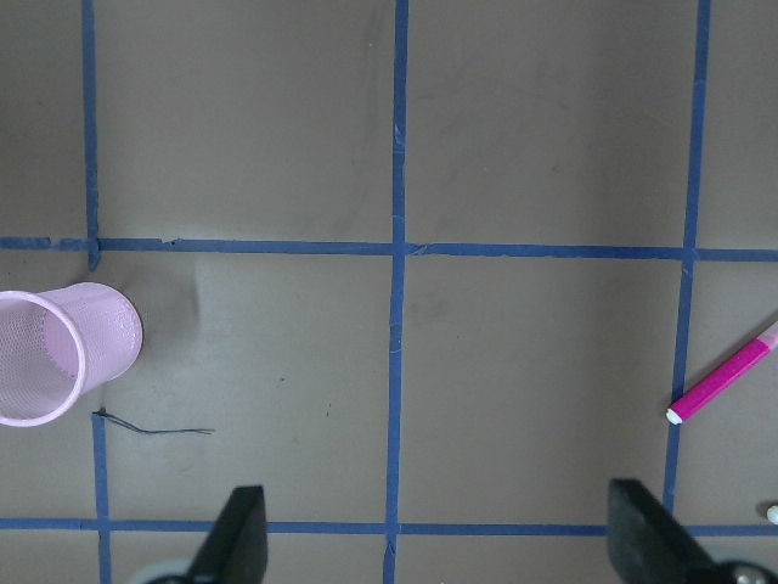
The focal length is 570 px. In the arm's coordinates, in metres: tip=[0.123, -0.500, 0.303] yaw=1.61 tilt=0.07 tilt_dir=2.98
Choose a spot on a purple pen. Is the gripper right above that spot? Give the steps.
Purple pen: pixel (689, 406)
Going straight down, the gripper lands at: (402, 345)
Error right in the picture ≈ 0.235 m
Error up in the picture ≈ -0.055 m
Picture right, in the arm's axes = (cos(yaw), sin(yaw)) = (cos(1.61), sin(1.61)) = (-0.039, 0.999)
Picture up, in the arm's axes = (-sin(yaw), cos(yaw)) = (-0.999, -0.039)
Move = error right · picture right + error up · picture up = 0.235 · (-0.039, 0.999) + (-0.055) · (-0.999, -0.039) = (0.046, 0.237) m
New position = tip + move = (0.123, -0.500) + (0.046, 0.237) = (0.169, -0.263) m
Length of the move = √(0.046² + 0.237²) = 0.241 m
Lined up (within 0.02 m)? 0.241 ≥ 0.02, so no
